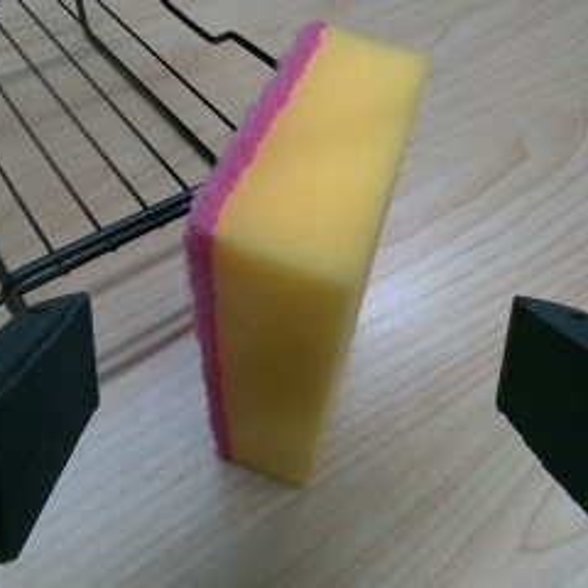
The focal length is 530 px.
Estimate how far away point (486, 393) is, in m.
0.188
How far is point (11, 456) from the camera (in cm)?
6.9
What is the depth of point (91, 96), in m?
0.284
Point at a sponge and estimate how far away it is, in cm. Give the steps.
Location: (287, 209)
Opposite edges: (188, 220), (368, 269)
Size in the image = √((368 − 188)² + (269 − 220)²) = 187 px
Physical size ≈ 2.9 cm
Distance = focal length × physical size / size in the image = 530 × 2.9 / 187 = 8.2 cm
